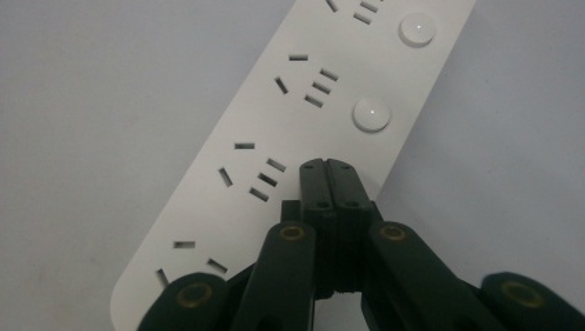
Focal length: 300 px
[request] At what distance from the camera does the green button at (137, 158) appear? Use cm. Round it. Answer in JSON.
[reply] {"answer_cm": null}
